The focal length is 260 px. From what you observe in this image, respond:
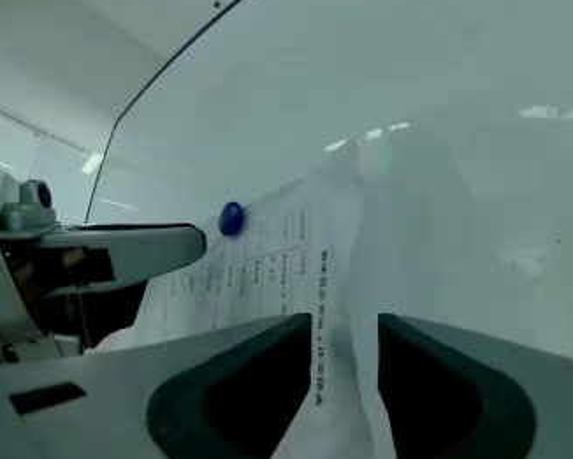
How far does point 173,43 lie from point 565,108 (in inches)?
146.65

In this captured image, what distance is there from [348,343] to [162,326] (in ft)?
0.735

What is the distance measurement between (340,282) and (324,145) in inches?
3.90

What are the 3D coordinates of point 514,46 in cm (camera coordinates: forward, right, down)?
(9.9, 13.6, -10.9)

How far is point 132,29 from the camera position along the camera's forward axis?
8.123 ft

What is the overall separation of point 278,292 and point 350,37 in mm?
222

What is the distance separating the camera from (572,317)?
2.87 inches

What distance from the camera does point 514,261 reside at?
94 mm

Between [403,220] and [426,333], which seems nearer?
[426,333]

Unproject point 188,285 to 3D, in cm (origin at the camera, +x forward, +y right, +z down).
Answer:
(26.4, -9.6, 5.6)

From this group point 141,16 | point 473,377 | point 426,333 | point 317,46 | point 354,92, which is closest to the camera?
point 473,377

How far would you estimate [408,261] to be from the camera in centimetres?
12.9

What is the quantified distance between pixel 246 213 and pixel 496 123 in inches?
7.61

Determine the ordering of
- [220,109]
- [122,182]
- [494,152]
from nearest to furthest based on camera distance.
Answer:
[494,152]
[220,109]
[122,182]

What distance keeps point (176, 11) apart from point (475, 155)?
3.374 m

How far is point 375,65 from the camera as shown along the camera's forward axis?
0.556 feet

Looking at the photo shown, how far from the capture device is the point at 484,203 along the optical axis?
107 mm

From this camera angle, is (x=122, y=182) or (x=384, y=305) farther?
(x=122, y=182)

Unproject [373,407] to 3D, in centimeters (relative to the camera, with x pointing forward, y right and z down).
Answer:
(12.5, 4.2, 9.5)

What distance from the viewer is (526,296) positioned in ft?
0.289

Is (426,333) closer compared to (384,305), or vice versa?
(426,333)

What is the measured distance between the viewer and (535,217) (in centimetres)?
9.0

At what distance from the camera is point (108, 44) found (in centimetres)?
248.4
